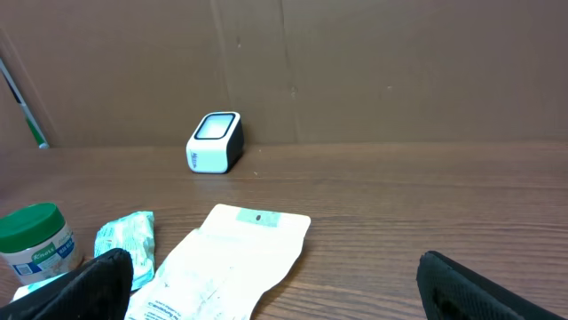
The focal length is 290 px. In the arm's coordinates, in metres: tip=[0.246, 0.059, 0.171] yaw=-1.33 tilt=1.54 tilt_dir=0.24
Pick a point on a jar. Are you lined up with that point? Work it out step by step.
Jar: at (40, 252)
Where the gripper would land, going straight down: below the picture
Error right in the picture ≈ -0.296 m
Error up in the picture ≈ 0.175 m
Picture right, in the arm's axes = (cos(yaw), sin(yaw)) = (cos(-1.33), sin(-1.33)) = (0.238, -0.971)
Picture up, in the arm's axes = (-sin(yaw), cos(yaw)) = (0.971, 0.238)
Move = error right · picture right + error up · picture up = -0.296 · (0.238, -0.971) + 0.175 · (0.971, 0.238) = (0.099, 0.329) m
Goal = tip + move = (0.246, 0.059) + (0.099, 0.329) = (0.345, 0.388) m
Length of the move = √(0.099² + 0.329²) = 0.344 m
Lined up (within 0.02 m)? 0.344 ≥ 0.02, so no
